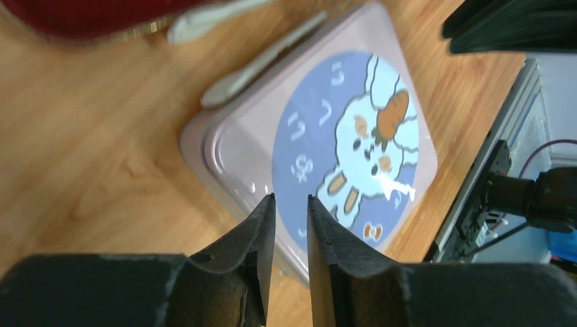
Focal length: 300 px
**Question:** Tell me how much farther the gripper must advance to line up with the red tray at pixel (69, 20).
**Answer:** about 0.084 m

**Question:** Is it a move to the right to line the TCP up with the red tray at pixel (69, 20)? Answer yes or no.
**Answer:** no

